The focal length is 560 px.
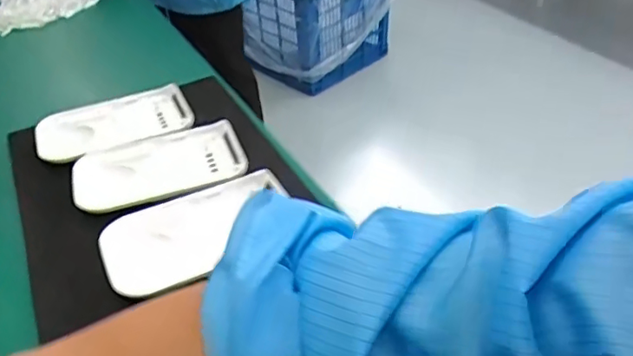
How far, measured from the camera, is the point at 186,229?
1.554 feet

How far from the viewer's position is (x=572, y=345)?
7.93 inches

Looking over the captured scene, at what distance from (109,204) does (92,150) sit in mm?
101

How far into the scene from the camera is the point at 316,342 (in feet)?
0.802

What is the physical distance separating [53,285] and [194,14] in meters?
0.996

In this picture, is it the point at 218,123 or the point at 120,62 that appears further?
the point at 120,62

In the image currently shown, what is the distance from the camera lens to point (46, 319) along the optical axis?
41.9 cm

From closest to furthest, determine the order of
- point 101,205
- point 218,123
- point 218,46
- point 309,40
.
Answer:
point 101,205, point 218,123, point 218,46, point 309,40

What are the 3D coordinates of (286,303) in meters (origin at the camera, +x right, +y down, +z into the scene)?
(-0.014, 0.057, 0.258)

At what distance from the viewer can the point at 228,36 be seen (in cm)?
134.7

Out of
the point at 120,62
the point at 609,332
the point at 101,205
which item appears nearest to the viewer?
the point at 609,332

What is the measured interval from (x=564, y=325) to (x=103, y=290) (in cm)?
33.5

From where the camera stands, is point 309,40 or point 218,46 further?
point 309,40

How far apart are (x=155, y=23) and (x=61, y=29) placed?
0.156m

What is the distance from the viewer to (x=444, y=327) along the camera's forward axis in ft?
0.749

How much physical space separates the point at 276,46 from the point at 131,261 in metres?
1.822

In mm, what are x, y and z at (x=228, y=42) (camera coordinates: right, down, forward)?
(-212, -327, 1357)

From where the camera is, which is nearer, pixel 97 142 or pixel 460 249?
pixel 460 249

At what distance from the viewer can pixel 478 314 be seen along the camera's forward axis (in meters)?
0.222

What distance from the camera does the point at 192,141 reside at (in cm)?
58.1

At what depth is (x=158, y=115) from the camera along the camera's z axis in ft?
2.119

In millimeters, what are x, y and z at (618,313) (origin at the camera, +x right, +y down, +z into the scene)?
(101, 45, 189)
